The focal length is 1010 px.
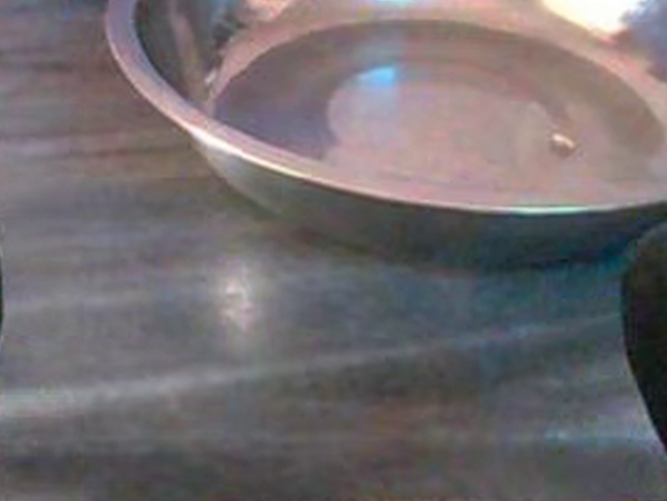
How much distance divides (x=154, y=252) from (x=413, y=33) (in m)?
0.10

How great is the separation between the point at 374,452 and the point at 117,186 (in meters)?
0.08

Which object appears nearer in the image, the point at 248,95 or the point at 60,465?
the point at 60,465

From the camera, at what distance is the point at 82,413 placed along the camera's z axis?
16.2cm

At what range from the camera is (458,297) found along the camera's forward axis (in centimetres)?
18.7

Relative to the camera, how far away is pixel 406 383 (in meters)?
0.17

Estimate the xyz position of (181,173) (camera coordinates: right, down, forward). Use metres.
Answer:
(-0.032, -0.016, 0.213)

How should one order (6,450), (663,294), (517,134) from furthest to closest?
(517,134) > (6,450) > (663,294)

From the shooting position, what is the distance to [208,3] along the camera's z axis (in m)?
0.24

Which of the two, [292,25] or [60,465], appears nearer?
[60,465]

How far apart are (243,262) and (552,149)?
0.247 feet

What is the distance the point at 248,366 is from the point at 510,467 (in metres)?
0.04

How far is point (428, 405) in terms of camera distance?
169 millimetres

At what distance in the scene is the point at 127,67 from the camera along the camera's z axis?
181 millimetres

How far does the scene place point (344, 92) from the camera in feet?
0.77

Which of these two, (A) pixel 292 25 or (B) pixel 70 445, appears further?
(A) pixel 292 25

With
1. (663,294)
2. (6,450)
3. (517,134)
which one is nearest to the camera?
(663,294)

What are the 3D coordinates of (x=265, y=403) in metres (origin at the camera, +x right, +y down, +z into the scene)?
(-0.011, 0.025, 0.166)

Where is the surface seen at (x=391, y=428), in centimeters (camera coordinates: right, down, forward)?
(0.9, 2.9, 16.6)

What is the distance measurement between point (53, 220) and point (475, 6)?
12.3 cm

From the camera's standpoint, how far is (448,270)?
192 mm

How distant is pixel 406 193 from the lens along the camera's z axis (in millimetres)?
160
